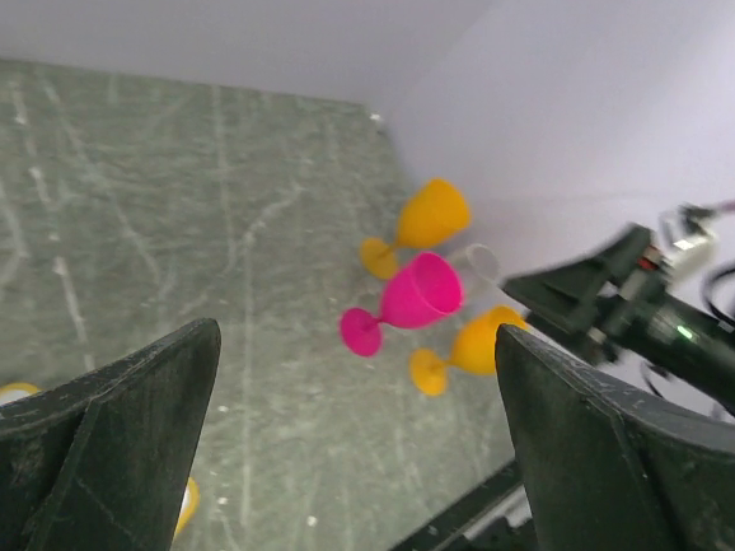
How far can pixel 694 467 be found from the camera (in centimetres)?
6.4

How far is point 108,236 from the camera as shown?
0.56 metres

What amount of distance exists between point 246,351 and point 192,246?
5.86 inches

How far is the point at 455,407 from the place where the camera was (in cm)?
75.7

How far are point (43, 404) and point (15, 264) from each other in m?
0.50

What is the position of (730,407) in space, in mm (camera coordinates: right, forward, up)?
(269, 369, -98)

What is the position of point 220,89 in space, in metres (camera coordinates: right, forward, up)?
(-0.230, 0.771, 0.291)

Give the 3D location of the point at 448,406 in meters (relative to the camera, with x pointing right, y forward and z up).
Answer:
(0.121, 0.749, -0.196)

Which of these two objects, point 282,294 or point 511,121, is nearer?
point 282,294

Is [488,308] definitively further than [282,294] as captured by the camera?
Yes

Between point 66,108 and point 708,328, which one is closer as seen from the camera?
point 708,328

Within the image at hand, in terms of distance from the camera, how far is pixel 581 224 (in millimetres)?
764

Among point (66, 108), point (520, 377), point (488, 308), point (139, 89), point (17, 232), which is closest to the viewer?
point (520, 377)

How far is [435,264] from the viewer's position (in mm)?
634

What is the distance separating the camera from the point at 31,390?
0.42 meters

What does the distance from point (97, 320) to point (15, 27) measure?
1.165 ft

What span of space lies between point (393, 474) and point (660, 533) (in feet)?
2.00

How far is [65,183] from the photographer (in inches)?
21.94

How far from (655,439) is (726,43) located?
0.74 m

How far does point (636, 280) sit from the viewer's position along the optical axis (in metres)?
0.40

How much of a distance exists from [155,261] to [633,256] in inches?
19.52

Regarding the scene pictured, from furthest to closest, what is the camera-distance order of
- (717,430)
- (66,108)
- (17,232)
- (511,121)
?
(511,121), (66,108), (17,232), (717,430)

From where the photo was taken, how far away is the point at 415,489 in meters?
0.65
